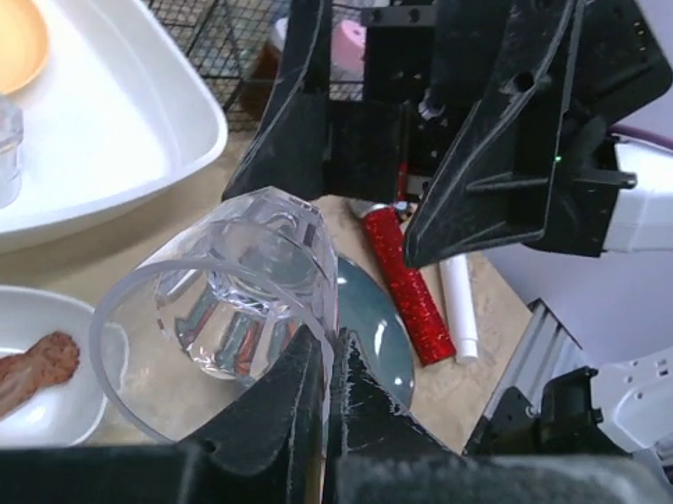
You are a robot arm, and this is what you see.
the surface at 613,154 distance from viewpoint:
32.3 cm
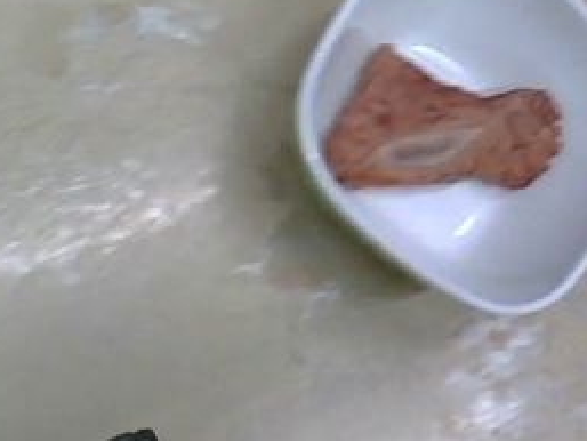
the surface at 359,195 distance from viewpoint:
28.2 cm
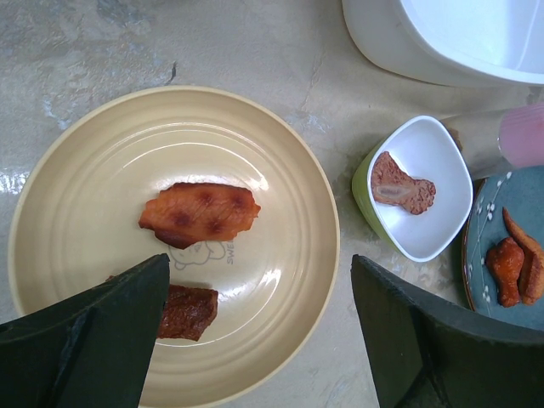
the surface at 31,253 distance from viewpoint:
17.3 cm
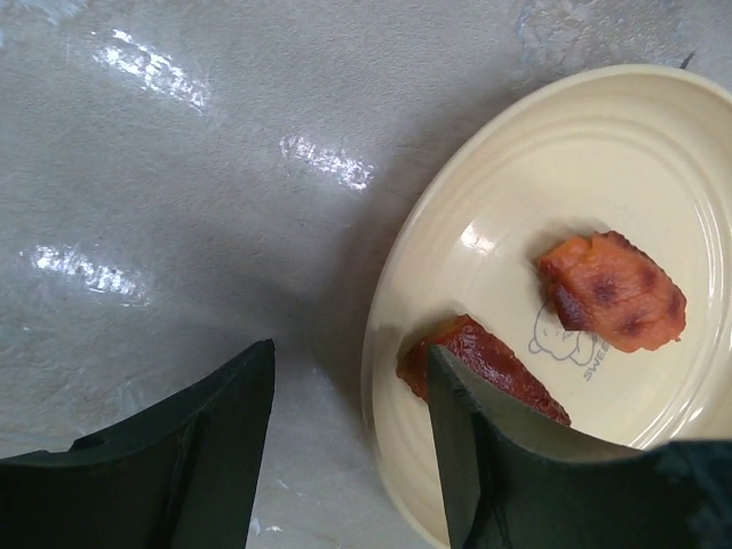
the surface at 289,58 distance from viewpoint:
13.7 cm
